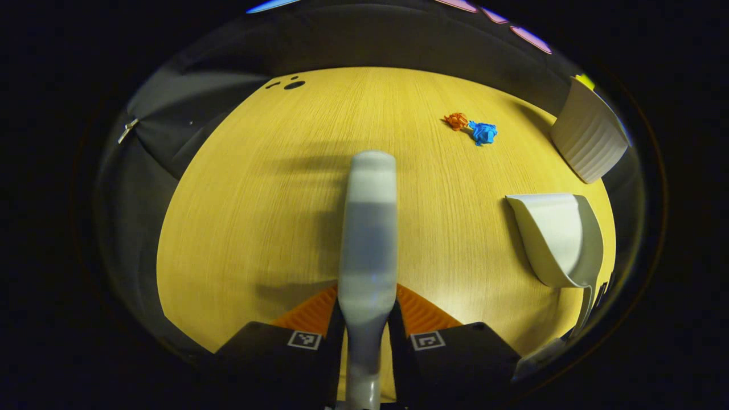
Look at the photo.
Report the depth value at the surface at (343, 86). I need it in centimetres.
30.3 cm.
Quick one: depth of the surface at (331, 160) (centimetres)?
21.4 cm.
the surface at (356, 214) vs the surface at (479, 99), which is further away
The surface at (479, 99).
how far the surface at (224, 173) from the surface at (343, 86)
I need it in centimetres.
30.4 cm.
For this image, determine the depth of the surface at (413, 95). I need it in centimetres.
27.9 cm.
